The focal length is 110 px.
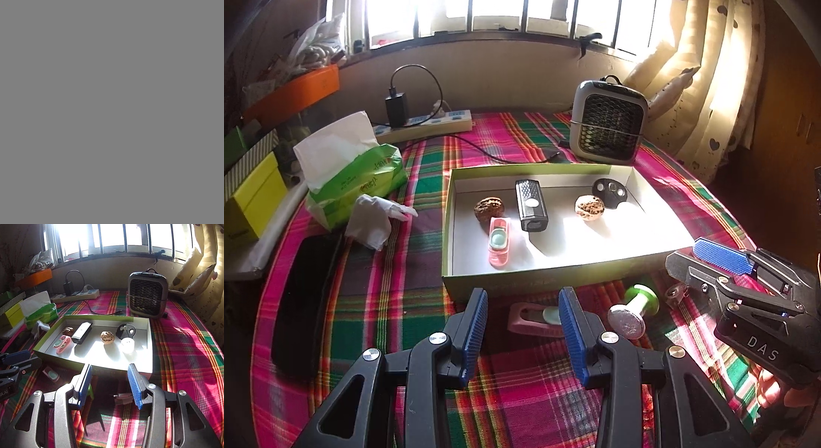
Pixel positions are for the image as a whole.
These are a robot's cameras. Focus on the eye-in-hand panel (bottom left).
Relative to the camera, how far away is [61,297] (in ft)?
1.58

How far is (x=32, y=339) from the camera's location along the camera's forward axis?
0.27 meters

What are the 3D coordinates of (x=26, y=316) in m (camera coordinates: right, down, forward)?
(-0.318, -0.076, 0.299)

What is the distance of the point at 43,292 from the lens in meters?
0.32

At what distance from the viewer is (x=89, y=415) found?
0.12 m

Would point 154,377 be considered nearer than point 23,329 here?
Yes

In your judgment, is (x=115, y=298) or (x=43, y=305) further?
(x=115, y=298)

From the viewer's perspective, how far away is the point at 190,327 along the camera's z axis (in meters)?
0.26

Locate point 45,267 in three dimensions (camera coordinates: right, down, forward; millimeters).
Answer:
(-404, -431, 451)

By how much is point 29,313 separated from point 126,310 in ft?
1.16

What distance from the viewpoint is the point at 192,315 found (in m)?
0.32

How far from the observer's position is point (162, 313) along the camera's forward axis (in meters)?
0.27

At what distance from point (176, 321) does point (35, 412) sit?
36.8cm

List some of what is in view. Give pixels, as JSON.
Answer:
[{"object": "pale cable plug", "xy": [123, 396]}]

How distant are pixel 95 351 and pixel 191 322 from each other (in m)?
0.32

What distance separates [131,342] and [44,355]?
17.9cm

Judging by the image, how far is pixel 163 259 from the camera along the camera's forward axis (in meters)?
0.42
